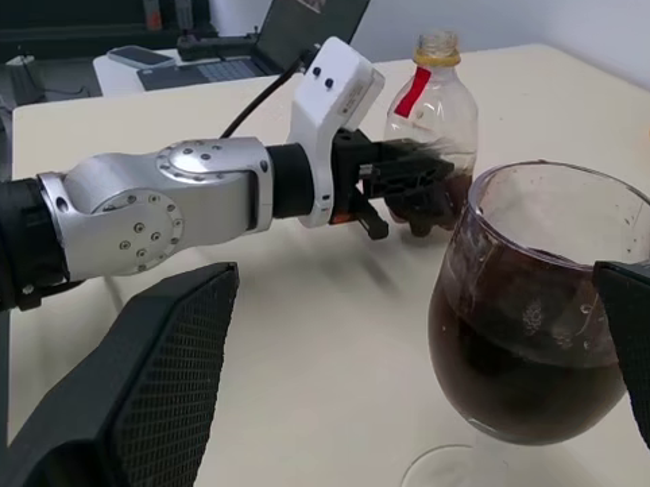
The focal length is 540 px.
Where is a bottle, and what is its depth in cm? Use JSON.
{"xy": [432, 112], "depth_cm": 35.5}
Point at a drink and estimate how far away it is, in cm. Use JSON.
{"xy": [525, 399], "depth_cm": 16.2}
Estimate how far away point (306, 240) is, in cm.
39.3
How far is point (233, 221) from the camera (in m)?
0.321
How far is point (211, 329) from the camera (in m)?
0.086
